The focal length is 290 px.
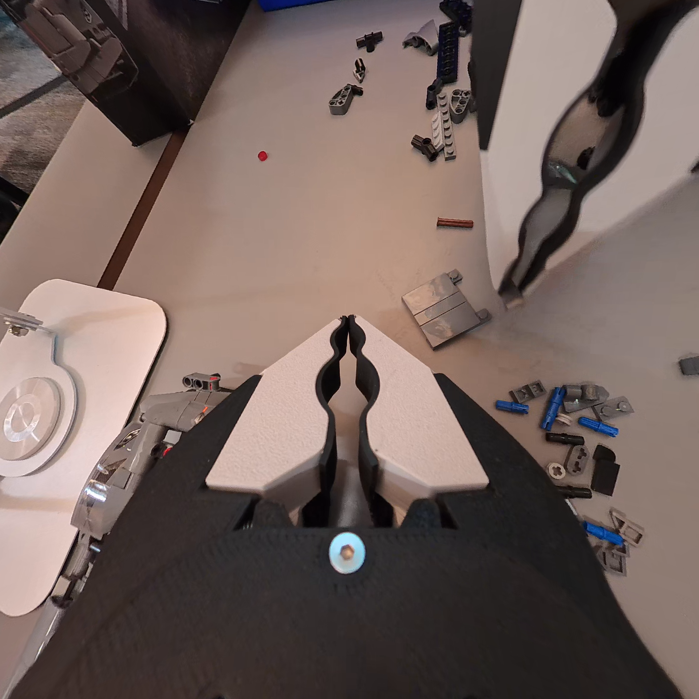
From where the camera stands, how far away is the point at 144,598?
0.145ft

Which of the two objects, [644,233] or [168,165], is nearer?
[644,233]

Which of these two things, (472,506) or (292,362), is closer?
(472,506)

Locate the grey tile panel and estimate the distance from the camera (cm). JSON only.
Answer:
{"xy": [444, 316], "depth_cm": 18.3}

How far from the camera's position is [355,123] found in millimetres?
249

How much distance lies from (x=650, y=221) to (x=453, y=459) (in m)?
0.215

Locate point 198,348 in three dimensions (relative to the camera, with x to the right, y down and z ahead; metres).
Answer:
(-0.113, -0.001, 0.221)

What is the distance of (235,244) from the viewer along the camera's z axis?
24.1cm

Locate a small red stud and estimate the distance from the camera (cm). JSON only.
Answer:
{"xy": [262, 155], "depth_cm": 25.7}

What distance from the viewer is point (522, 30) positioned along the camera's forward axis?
85 millimetres

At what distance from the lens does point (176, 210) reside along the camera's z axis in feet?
0.874

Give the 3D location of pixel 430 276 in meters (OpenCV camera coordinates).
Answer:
(0.054, -0.049, 0.197)

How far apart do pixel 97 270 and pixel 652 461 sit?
419 millimetres

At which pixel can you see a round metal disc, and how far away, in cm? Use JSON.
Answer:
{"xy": [26, 416], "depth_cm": 22.3}

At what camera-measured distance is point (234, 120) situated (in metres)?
0.283

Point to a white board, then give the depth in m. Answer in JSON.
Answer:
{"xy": [113, 340], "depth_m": 0.236}

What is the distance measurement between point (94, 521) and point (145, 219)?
25.1cm

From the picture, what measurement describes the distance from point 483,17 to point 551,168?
14.4cm

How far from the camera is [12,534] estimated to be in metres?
0.206

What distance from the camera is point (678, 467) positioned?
5.59 inches

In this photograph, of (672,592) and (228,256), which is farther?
(228,256)

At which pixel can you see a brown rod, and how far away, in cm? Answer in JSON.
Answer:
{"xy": [454, 223], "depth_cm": 19.9}

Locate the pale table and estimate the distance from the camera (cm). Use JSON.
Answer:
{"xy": [302, 212], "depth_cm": 23.5}
